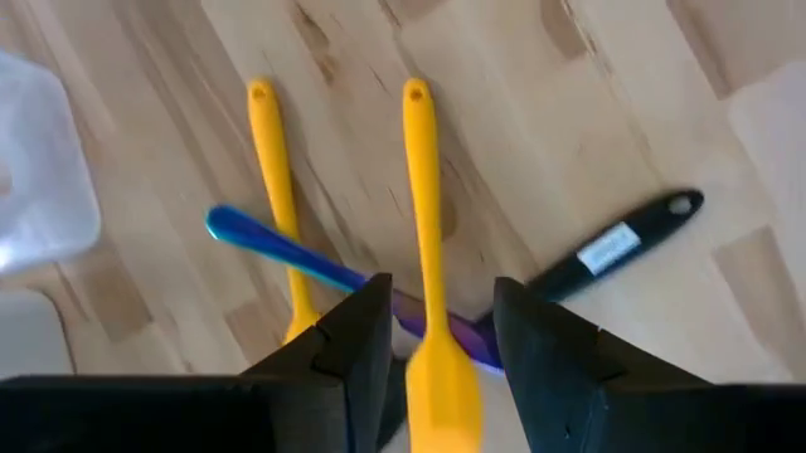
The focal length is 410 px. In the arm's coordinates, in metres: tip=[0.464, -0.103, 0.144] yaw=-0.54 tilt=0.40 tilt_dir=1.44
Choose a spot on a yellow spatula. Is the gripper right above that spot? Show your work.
Yellow spatula: at (443, 394)
Spot straight below the gripper: (462, 267)
Gap right in the image ≈ -0.009 m
Gap up in the image ≈ -0.064 m
Image right, in the arm's axes = (cos(yaw), sin(yaw)) = (cos(-0.54), sin(-0.54)) = (0.858, -0.514)
Image up, in the arm's axes = (-sin(yaw), cos(yaw)) = (0.514, 0.858)
Move = gap right × image right + gap up × image up = -0.009 × (0.858, -0.514) + (-0.064) × (0.514, 0.858) = (-0.041, -0.050) m
New position = tip + move = (0.464, -0.103) + (-0.041, -0.050) = (0.423, -0.153) m
Distance to move = √((-0.041)² + (-0.050)²) = 0.065 m
Lined up (within 0.02 m)? 0.065 ≥ 0.02, so no
